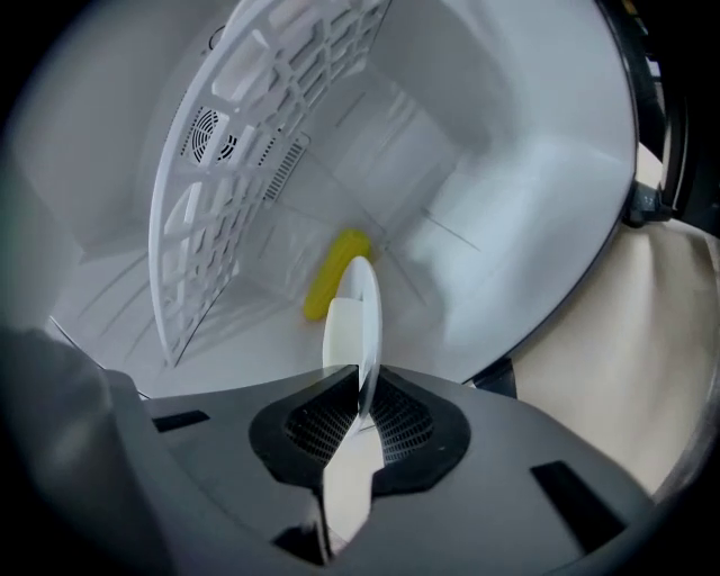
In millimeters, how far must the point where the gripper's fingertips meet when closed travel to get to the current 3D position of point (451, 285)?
89

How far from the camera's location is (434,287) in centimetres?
12.6

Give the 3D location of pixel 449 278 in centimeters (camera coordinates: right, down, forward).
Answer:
(6.5, -0.4, 11.8)

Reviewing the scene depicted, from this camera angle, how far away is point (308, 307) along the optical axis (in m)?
0.262

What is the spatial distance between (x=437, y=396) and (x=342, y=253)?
0.183m

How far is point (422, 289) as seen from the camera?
5.29 inches

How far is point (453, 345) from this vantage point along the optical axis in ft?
0.314

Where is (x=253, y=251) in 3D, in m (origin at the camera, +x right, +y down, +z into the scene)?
(-0.163, -0.049, 0.229)

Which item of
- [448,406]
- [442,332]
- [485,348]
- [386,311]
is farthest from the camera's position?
[386,311]

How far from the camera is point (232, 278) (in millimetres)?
231

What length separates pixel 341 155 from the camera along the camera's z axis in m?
0.174

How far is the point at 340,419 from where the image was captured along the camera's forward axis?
86 millimetres

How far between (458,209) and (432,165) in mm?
89

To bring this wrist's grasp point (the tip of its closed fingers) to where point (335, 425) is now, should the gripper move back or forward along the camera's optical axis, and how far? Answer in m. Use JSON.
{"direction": "back", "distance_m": 0.025}

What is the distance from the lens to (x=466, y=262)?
111 mm

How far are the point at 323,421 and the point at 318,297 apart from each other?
188 mm

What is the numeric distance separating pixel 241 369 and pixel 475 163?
335mm

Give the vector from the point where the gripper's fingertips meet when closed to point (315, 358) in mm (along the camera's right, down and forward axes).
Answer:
(-61, 56, 128)

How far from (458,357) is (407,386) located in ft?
0.130

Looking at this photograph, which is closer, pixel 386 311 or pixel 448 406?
pixel 448 406

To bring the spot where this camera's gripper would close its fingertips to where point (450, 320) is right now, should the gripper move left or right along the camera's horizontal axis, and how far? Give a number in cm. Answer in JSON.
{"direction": "right", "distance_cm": 6.6}

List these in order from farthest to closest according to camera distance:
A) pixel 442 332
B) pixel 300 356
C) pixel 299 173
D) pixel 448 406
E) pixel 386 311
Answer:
1. pixel 300 356
2. pixel 299 173
3. pixel 386 311
4. pixel 442 332
5. pixel 448 406

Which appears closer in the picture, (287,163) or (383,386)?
(383,386)

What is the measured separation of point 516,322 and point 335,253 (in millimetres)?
198

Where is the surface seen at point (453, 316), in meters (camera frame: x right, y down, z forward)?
(0.061, 0.022, 0.104)

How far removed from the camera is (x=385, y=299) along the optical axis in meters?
0.164
